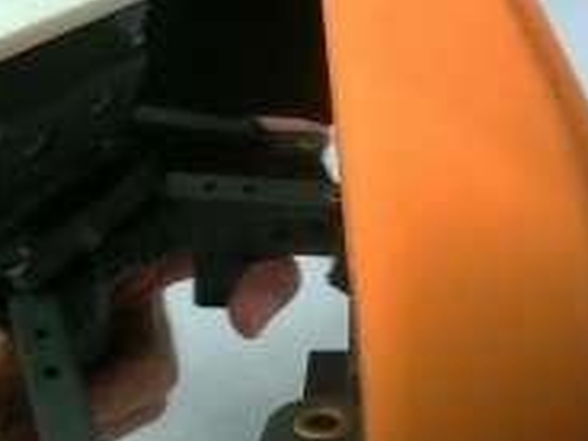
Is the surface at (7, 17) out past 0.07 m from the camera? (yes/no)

Yes.

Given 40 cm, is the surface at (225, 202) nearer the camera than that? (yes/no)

Yes.

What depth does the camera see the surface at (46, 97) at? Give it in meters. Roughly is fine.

0.15 m.

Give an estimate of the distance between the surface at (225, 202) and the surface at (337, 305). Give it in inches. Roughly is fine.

7 in.

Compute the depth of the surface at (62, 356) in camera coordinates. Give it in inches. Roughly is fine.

6 in.

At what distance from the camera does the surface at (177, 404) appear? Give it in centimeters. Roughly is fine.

35 cm.

